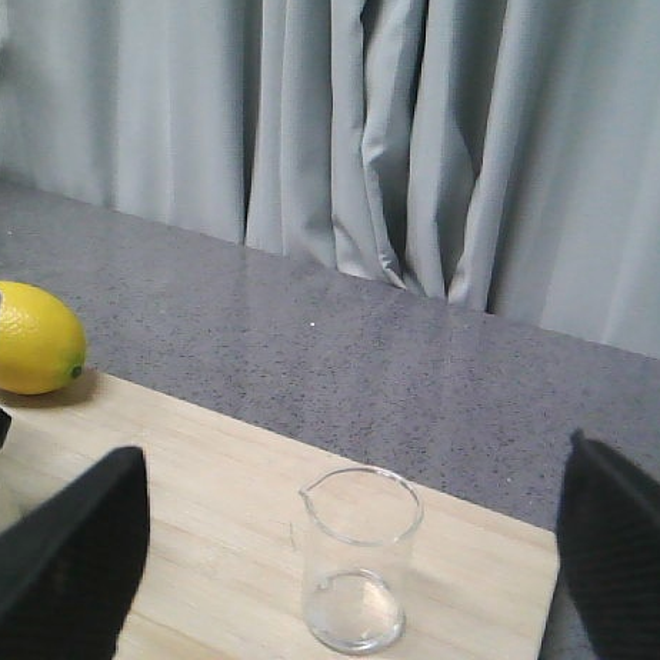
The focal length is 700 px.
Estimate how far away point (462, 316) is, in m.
0.674
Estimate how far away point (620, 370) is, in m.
0.604
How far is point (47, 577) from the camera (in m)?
0.077
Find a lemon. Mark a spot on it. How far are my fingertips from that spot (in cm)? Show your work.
Where the fingertips would meet: pixel (369, 491), depth ≈ 11.7 cm
Lemon: pixel (40, 345), depth ≈ 40.8 cm
Ahead = object depth − fingertip depth = 40.8 − 11.7 = 29.1 cm
Right of the fingertips ≈ -18.9 cm
Down from the fingertips ≈ -0.7 cm
Distance = √(ahead² + right² + down²) = √(29.1² + (-18.9)² + (-0.7)²) = 34.7 cm
